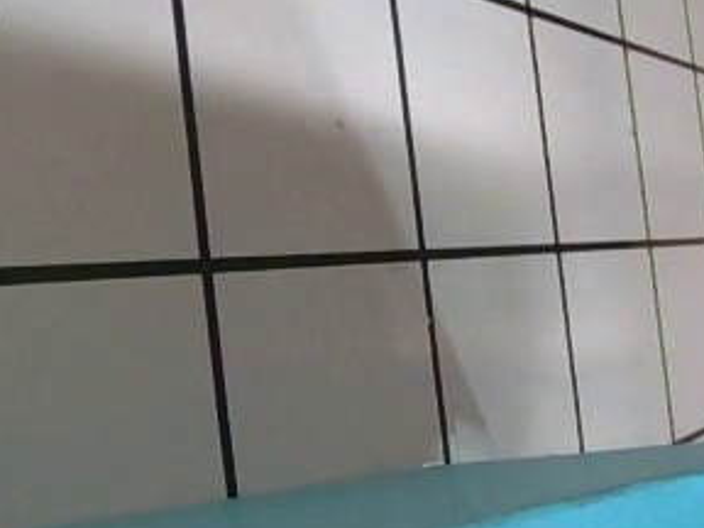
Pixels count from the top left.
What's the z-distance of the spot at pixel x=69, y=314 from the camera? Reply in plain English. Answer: Roughly 21.4 centimetres.
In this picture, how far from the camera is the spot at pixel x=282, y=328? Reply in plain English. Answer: It's roughly 26.9 centimetres from the lens.
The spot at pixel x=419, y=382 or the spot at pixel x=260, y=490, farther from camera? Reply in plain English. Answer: The spot at pixel x=419, y=382 lies farther out.
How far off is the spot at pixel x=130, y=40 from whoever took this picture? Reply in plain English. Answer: It's roughly 23.8 centimetres from the lens.
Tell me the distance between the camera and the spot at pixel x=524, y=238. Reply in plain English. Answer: Roughly 38.5 centimetres from the viewpoint.
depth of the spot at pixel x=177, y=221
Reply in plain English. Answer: Roughly 24.3 centimetres.
